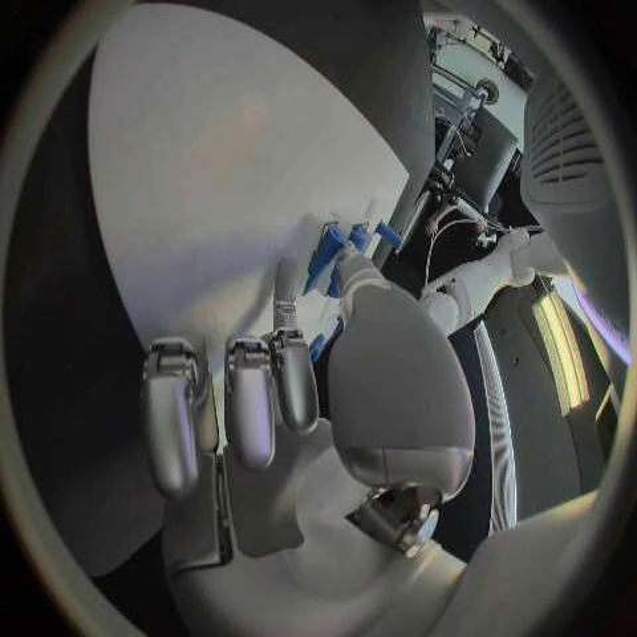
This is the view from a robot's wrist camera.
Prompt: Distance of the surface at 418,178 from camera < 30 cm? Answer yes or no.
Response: No.

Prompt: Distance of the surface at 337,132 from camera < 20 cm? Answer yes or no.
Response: Yes.

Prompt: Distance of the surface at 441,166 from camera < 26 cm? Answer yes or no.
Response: No.

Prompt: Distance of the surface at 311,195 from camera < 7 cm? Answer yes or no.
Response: No.

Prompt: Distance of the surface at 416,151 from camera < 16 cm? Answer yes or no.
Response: No.

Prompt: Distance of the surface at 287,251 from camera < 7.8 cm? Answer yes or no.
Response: No.

